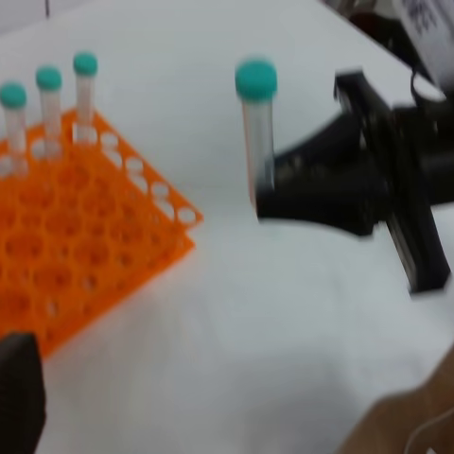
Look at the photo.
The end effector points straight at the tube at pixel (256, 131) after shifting 0.6 cm right and 0.7 cm up.
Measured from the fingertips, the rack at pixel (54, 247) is 38.0 cm away.
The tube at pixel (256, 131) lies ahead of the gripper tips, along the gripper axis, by 18.8 cm.
